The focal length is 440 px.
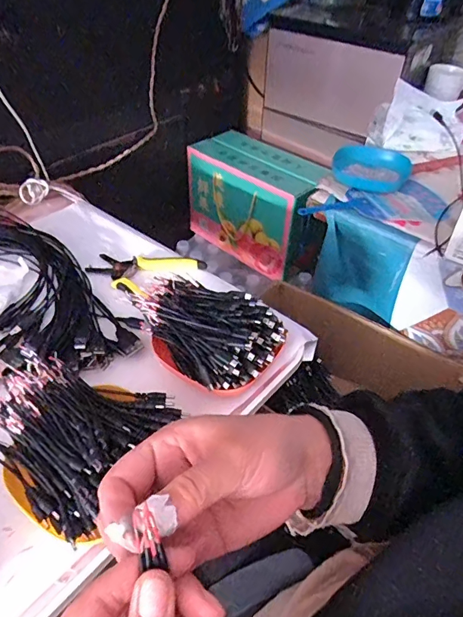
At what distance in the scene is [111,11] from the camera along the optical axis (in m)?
0.78

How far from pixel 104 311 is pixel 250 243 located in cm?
54.3

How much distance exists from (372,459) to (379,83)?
2.488ft

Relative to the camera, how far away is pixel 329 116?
954 millimetres

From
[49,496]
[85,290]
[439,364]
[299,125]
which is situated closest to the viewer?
[49,496]

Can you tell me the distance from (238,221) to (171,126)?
0.27 metres

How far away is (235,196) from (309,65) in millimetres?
302

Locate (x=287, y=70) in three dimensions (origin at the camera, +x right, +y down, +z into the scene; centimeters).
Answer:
(12.0, -51.2, 94.4)

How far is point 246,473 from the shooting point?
229 millimetres

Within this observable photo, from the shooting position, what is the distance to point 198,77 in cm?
97.4

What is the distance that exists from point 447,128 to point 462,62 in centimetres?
20.4

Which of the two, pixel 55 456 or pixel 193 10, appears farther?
pixel 193 10

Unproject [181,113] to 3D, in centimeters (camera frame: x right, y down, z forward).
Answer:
(-11.4, -44.7, 100.9)

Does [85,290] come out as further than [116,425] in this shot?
Yes

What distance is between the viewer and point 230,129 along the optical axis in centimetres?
105.0

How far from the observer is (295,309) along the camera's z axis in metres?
0.89

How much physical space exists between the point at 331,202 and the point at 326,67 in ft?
1.09

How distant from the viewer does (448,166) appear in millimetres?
826

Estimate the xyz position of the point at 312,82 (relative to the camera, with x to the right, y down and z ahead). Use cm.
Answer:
(17.1, -47.6, 92.5)

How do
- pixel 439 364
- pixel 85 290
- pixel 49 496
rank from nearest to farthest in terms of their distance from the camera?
pixel 49 496 → pixel 85 290 → pixel 439 364

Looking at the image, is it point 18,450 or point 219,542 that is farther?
point 18,450

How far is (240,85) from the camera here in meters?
1.02

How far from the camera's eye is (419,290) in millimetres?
708
